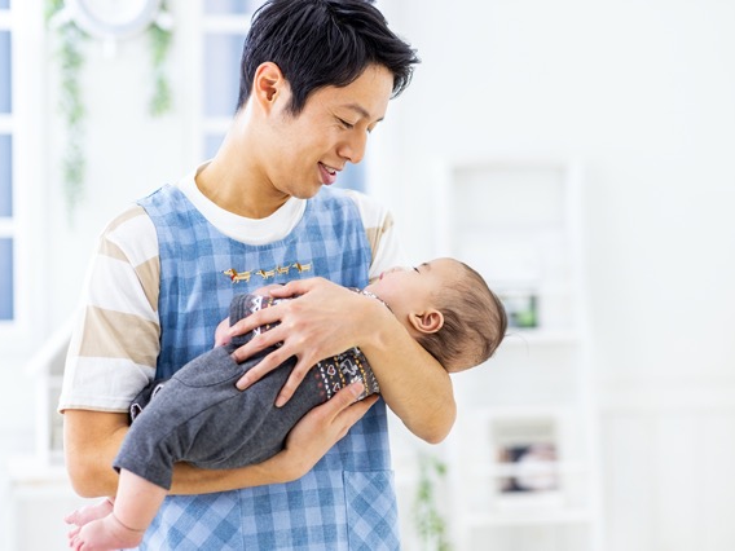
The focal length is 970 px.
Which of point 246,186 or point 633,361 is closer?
point 246,186

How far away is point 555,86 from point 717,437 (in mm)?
1448

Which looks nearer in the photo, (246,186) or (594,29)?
(246,186)

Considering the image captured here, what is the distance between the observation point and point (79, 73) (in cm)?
336

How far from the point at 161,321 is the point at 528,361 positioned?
2311mm

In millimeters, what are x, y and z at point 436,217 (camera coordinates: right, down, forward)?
(247, -206, 3460)

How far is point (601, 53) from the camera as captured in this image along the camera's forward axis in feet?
11.9

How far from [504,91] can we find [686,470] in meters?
1.57

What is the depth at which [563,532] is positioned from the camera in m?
3.58

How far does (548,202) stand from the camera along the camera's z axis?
141 inches

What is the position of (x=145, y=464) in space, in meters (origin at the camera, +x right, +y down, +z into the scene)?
(-0.29, 0.25, 1.25)

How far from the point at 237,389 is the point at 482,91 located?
2443 mm

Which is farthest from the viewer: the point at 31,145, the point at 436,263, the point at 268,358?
the point at 31,145

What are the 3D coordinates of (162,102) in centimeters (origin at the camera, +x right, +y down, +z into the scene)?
(-71, -60, 337)

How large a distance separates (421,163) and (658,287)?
3.30 feet

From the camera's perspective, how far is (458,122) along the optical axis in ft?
11.6

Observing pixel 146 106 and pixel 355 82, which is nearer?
pixel 355 82

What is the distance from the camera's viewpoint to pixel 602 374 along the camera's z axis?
360 centimetres

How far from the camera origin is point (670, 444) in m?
3.63

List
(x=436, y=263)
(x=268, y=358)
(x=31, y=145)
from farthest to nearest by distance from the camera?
1. (x=31, y=145)
2. (x=436, y=263)
3. (x=268, y=358)

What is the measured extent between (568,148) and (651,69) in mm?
437

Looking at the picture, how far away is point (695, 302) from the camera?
12.0ft

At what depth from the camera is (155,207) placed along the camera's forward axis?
1.45 metres
